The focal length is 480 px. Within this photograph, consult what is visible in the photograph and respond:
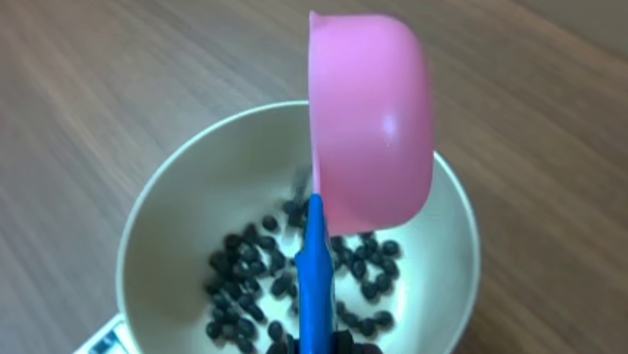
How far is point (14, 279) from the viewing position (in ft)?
1.129

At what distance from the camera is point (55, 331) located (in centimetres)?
32.0

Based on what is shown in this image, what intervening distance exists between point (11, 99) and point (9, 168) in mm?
78

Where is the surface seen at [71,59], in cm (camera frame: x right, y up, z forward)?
(-22.7, 11.0, 46.0)

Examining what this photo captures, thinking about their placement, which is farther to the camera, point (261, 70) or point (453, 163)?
point (261, 70)

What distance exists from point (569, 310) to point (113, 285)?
0.302 metres

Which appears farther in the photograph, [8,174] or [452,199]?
[8,174]

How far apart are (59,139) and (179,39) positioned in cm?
14.0

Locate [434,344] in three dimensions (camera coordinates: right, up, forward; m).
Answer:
(0.055, -0.076, 0.214)

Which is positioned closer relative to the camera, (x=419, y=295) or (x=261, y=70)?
(x=419, y=295)

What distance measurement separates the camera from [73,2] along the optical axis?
50.7 centimetres

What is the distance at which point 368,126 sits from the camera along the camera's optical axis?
0.120m

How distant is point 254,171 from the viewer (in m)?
0.293

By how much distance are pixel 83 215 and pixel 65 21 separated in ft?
0.769

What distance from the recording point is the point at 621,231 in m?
0.312

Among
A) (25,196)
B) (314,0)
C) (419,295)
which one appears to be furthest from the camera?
(314,0)

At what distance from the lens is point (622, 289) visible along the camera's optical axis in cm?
29.2

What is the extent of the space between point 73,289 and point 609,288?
35.6 cm

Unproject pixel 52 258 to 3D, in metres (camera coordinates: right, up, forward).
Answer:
(-0.189, -0.059, 0.349)

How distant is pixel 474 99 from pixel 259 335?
248 millimetres

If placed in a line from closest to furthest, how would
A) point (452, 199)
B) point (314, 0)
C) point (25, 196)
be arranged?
point (452, 199) → point (25, 196) → point (314, 0)

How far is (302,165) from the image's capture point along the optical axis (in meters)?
0.298

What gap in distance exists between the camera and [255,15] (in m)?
0.464
